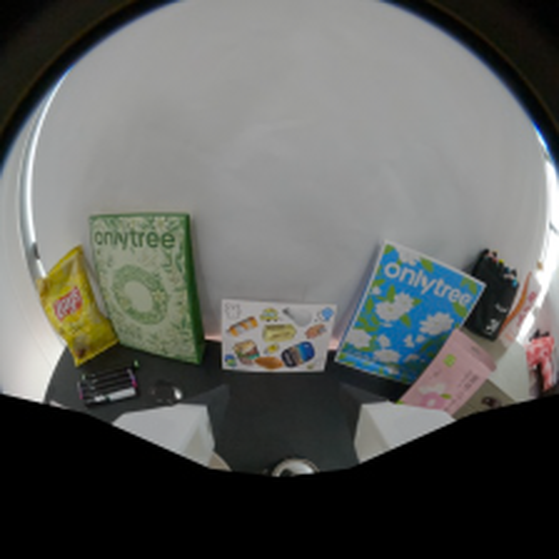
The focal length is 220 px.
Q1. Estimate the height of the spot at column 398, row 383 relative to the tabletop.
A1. approximately 0.0 inches

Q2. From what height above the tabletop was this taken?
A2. approximately 15.1 inches

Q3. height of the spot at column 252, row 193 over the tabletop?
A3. approximately 12.8 inches

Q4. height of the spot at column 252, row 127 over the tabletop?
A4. approximately 16.2 inches

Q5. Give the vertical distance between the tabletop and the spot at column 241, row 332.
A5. approximately 3.2 inches

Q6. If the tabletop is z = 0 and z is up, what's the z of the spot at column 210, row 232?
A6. approximately 10.3 inches

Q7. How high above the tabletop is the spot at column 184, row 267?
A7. approximately 8.5 inches

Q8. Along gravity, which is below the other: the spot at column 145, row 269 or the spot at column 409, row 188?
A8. the spot at column 145, row 269

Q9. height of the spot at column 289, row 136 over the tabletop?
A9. approximately 15.9 inches

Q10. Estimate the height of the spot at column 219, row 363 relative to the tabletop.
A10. approximately 0.0 inches

